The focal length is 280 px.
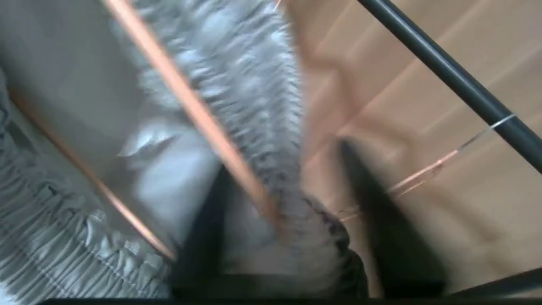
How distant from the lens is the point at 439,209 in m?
0.587

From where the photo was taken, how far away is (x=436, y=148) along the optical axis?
52.8 centimetres

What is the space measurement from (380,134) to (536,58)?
0.256 meters

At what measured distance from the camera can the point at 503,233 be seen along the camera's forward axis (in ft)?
1.798

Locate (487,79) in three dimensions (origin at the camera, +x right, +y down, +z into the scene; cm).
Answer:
(35.3, -11.9, 43.6)

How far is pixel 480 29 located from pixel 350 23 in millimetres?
201

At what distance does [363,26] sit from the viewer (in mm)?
495

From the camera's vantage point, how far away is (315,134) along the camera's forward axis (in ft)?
2.105

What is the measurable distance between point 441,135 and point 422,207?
0.181 metres

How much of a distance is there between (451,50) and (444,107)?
0.331ft

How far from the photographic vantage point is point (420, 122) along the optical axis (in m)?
0.517

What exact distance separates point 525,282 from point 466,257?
343mm

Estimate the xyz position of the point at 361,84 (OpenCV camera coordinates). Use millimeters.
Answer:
(181, -134, 535)

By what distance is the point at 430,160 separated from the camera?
54.4cm

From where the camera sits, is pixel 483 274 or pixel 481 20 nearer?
pixel 481 20

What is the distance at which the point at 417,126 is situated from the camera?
20.65 inches

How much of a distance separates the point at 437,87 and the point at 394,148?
14.8 cm

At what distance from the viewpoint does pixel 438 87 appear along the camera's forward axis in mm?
471

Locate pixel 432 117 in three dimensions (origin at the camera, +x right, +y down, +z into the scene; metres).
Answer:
(0.303, -0.066, 0.502)

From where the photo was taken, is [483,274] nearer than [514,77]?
No

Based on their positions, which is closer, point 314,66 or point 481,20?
point 481,20
